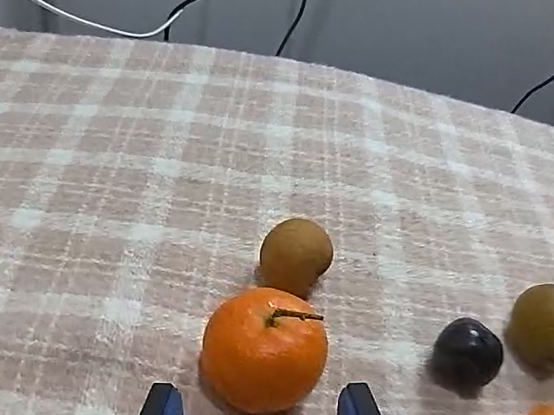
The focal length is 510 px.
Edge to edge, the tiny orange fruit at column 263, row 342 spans 3.4 centimetres.
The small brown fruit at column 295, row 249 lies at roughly 17.0 centimetres from the camera.
